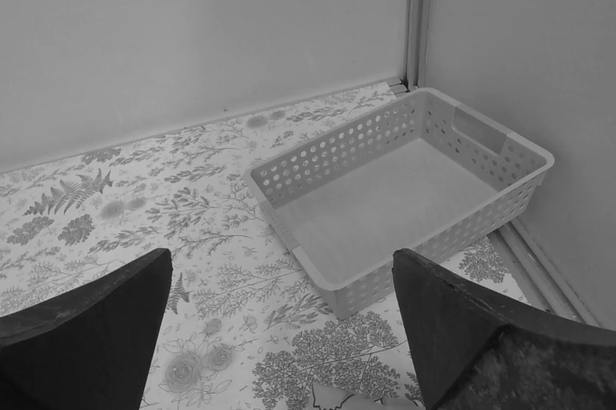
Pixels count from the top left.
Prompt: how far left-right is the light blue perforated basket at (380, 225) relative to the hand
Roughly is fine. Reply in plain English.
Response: 12 cm to the right, more or less.

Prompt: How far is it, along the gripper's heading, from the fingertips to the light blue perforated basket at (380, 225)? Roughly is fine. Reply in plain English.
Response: Approximately 22 cm.

